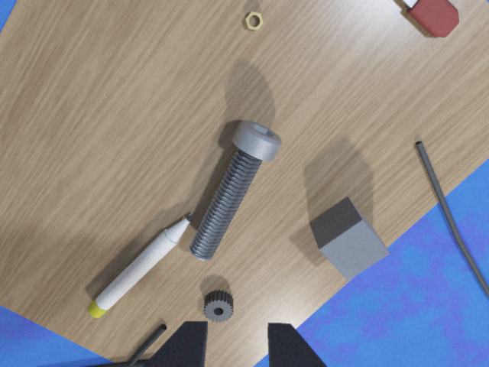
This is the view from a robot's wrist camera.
Input: Please tell me the depth of the marker @ (x=138, y=268) as seen from the camera. Answer in cm.
Output: 28.9 centimeters.
Input: Looking at the image, how far left or right of the fingertips is the plug @ (x=434, y=15), in cm?
Output: 11.7 centimeters to the right.
Input: How far laterally do the gripper fingers have to travel to be aligned with the gear @ (x=218, y=306), in cm?
Output: 1.9 centimeters to the left.
Input: What does the arm have to do, in the gripper's frame, to bring its fingertips to the nut @ (x=260, y=23), in cm?
Output: 1.2 centimeters to the right, 10.3 centimeters up, 14.2 centimeters forward.
Input: how far r the fingers from the block @ (x=348, y=239)
Answer in cm.
Output: 13.9 centimeters.
Input: Which is more near to the fingers, the spot at (x=253, y=95) or the bolt @ (x=234, y=185)?
Output: The bolt @ (x=234, y=185).
Input: By how much, and which way, is the marker @ (x=138, y=268) off to the side of the gripper, in cm?
Output: 8.0 centimeters to the left.
